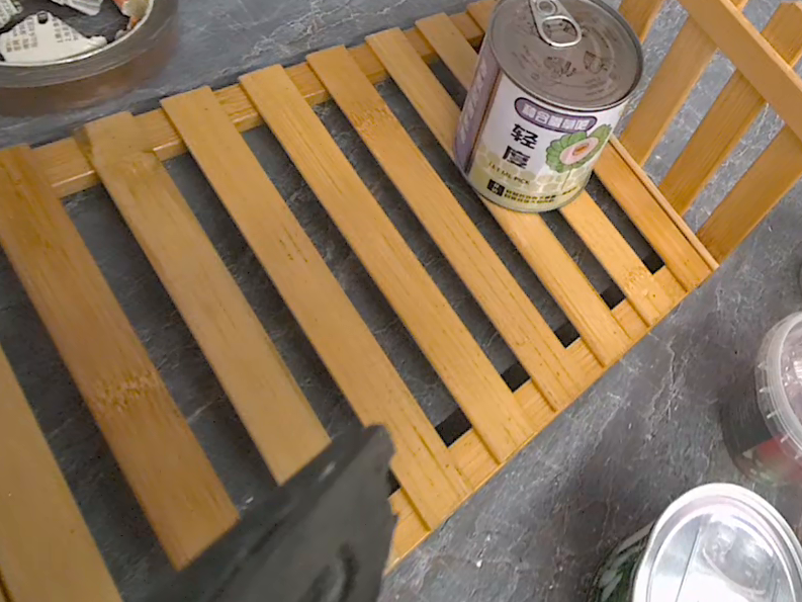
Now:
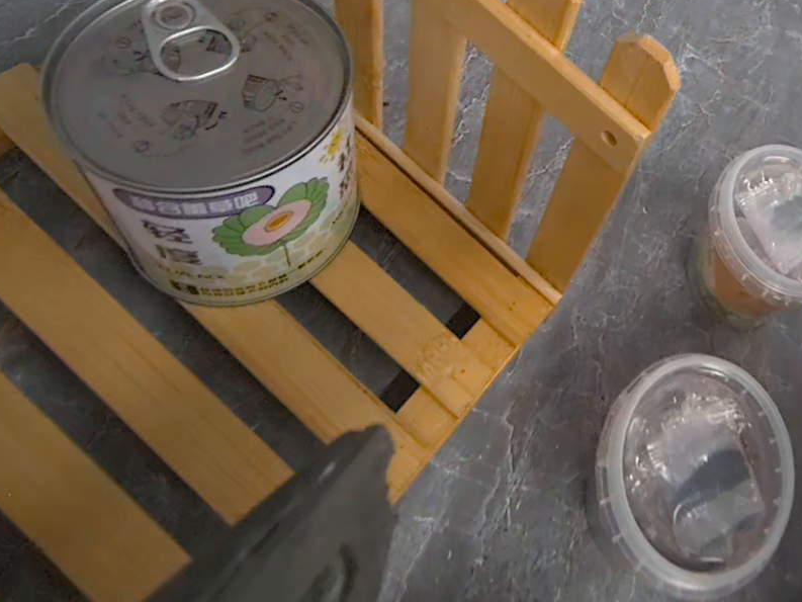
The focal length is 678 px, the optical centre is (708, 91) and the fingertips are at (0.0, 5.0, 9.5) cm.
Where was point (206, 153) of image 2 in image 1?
[567, 89]
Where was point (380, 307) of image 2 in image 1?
[601, 237]
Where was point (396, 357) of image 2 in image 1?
[611, 274]
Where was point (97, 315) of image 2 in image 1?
[436, 191]
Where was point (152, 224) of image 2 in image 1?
[520, 128]
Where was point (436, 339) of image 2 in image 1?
[637, 269]
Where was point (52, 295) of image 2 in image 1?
[411, 173]
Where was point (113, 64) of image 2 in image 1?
[519, 26]
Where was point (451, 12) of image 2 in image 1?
[717, 32]
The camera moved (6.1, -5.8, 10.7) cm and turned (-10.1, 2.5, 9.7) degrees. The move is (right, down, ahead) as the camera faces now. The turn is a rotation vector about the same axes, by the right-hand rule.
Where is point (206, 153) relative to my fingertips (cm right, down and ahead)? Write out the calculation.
Same point in image 1: (567, 89)
Lens distortion: small
Without the rotation = (567, 89) rotated by (10.1, -2.5, -9.7) degrees = (525, -5)
Disparity in x = 525 - 206 = 319 px
Pixels from centre = 525 - 708 = -183 px
Depth = (focal length * move right - pixels from centre * move ahead) / disparity = (678 * 6.1 - (-183) * 10.7) / 319 = (4135.8 - (-1958.1)) / 319 = 6093.9 / 319 = 19.1 cm
Right of the camera = (x - centre x) * depth / focal length = (206 - 708) * 19.1 / 678 = -14.1 cm
Down from the camera = (y - centre y) * depth / focal length = (153 - 91) * 19.1 / 678 = 1.7 cm
From the fingertips = (right, down, depth) - fingertips = (-14.1, 1.7, 19.1) - (0.0, 5.0, 9.5) = (-14.1, -3.3, 9.6) cm
Between the fingers? no
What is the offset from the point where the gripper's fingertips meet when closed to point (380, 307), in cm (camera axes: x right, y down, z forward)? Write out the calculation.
Same point in image 1: (601, 237)
Lens distortion: small
Without the rotation = (601, 237) rotated by (10.1, -2.5, -9.7) degrees = (589, 134)
Disparity in x = 589 - 380 = 209 px
Pixels from centre = 589 - 708 = -119 px
Depth = (focal length * move right - pixels from centre * move ahead) / disparity = (678 * 6.1 - (-119) * 10.7) / 209 = (4135.8 - (-1273.3)) / 209 = 5409.1 / 209 = 25.9 cm
Right of the camera: about -12.6 cm
Down from the camera: about 7.7 cm
From the fingertips = (right, down, depth) - fingertips = (-12.6, 7.7, 25.9) - (0.0, 5.0, 9.5) = (-12.6, 2.7, 16.4) cm
Between the fingers? no
